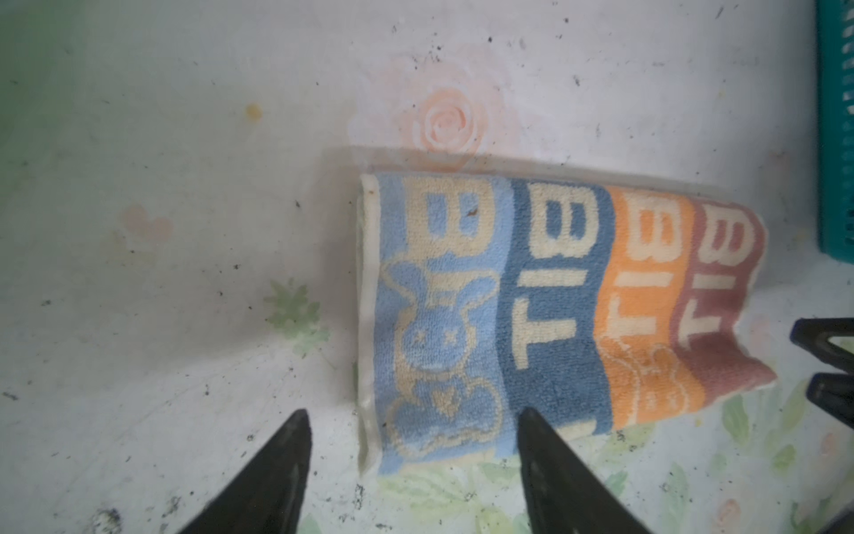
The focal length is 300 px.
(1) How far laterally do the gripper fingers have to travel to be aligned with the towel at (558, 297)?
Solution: 8 centimeters to the right
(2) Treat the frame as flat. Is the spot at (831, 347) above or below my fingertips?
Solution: above
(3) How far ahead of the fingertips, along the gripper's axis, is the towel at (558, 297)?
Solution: about 7 centimeters
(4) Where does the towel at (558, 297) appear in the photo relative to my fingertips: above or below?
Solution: above
